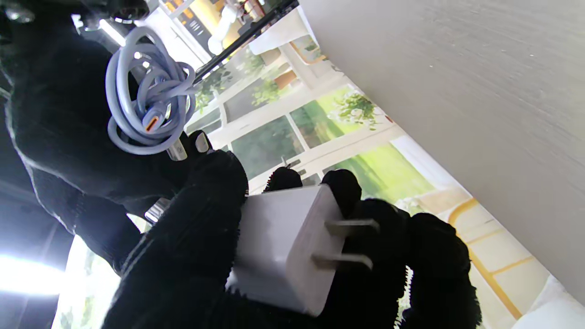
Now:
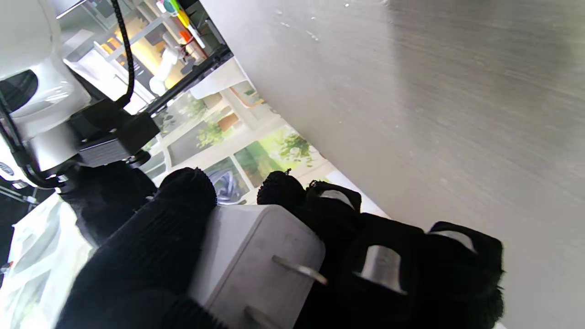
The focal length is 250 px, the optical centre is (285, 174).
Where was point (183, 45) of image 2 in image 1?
[242, 3]
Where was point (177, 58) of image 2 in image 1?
[236, 16]
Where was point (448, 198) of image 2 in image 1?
out of view
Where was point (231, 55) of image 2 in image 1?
[294, 5]
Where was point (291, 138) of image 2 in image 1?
[354, 99]
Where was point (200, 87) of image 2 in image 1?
[259, 42]
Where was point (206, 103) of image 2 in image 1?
[264, 60]
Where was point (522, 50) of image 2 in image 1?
out of view
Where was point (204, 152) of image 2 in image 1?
[259, 110]
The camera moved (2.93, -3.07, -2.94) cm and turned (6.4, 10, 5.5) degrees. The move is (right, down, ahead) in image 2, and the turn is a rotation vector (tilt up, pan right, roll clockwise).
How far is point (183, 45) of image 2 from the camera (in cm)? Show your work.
In image 1: (242, 3)
Lens distortion: small
With the camera's turn undone = (242, 3) rotated by (-6.4, -10, -5.5) degrees = (185, 41)
Disparity in y = 41 - 45 = -4 px, too small to triangulate
Estimated depth ~ 232.8 cm
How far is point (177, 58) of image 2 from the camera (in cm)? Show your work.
In image 1: (236, 16)
Lens distortion: small
With the camera's turn undone = (236, 16) rotated by (-6.4, -10, -5.5) degrees = (179, 53)
Disparity in y = 53 - 58 = -5 px, too small to triangulate
Estimated depth ~ 221.4 cm
